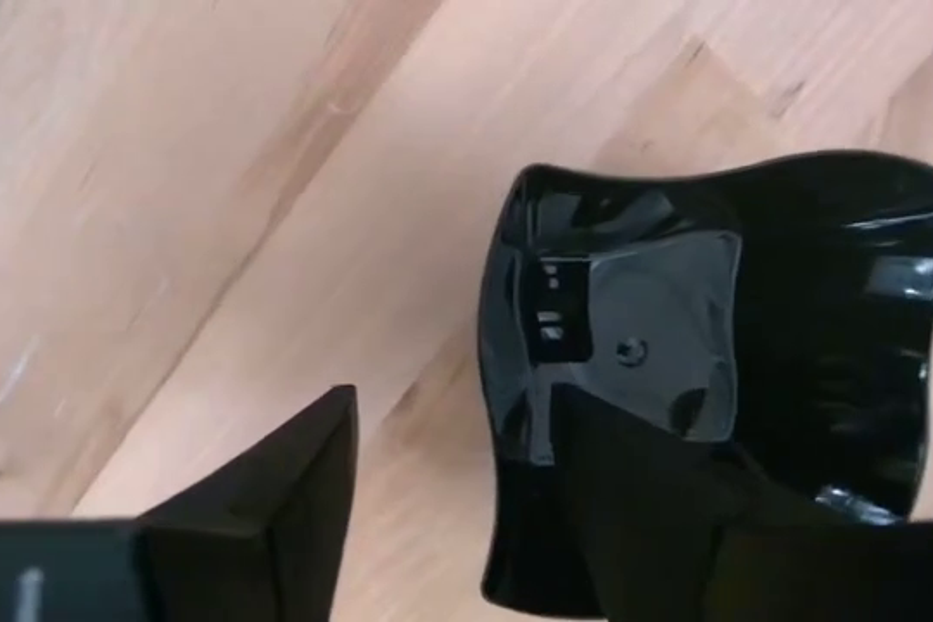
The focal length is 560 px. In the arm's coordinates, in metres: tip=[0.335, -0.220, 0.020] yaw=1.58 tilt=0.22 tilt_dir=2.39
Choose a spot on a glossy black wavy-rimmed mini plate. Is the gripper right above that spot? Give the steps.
Glossy black wavy-rimmed mini plate: pixel (662, 329)
Where the gripper would land: (433, 376)
Error right in the image ≈ 0.033 m
Error up in the image ≈ 0.019 m
Image right, in the arm's axes = (cos(yaw), sin(yaw)) = (cos(1.58), sin(1.58)) = (-0.009, 1.000)
Image up, in the arm's axes = (-sin(yaw), cos(yaw)) = (-1.000, -0.009)
Move = error right × image right + error up × image up = 0.033 × (-0.009, 1.000) + 0.019 × (-1.000, -0.009) = (-0.019, 0.033) m
Target = tip + move = (0.335, -0.220) + (-0.019, 0.033) = (0.316, -0.187) m
Distance to move = √((-0.019)² + 0.033²) = 0.038 m
Lined up (within 0.02 m)? 0.038 ≥ 0.02, so no
